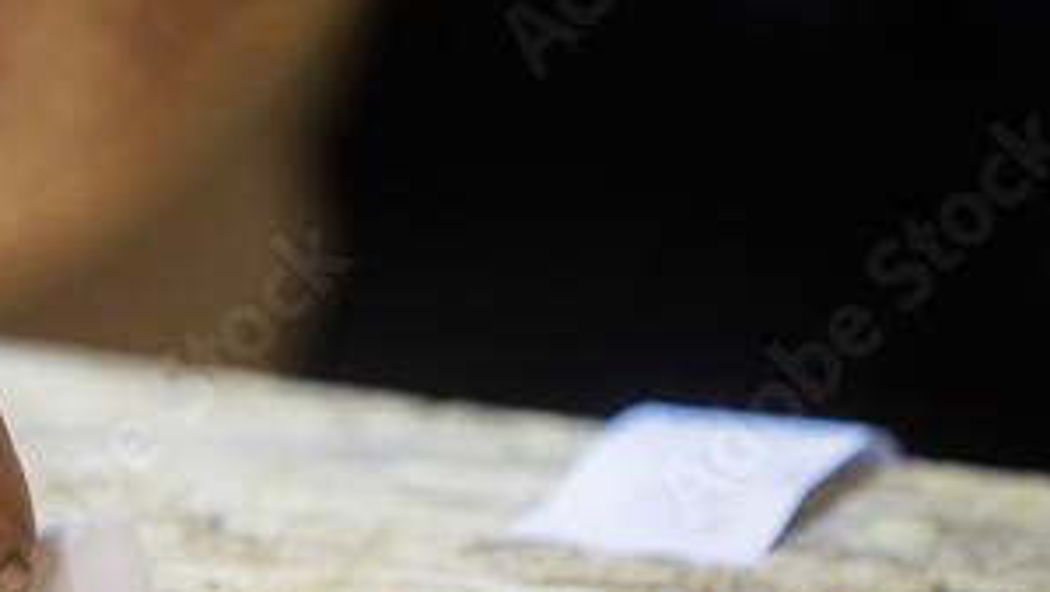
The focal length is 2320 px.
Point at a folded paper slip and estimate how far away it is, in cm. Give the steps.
Location: (698, 481)
Endpoints: (509, 530), (894, 446)
Span in the image = sqrt((894 - 509)^2 + (530 - 446)^2) = 394 px
Real span: about 8.5 cm
Distance from the camera = focal length * real span / span in the image = 2320 * 8.5 / 394 = 50.1 cm
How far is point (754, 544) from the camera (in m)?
0.462
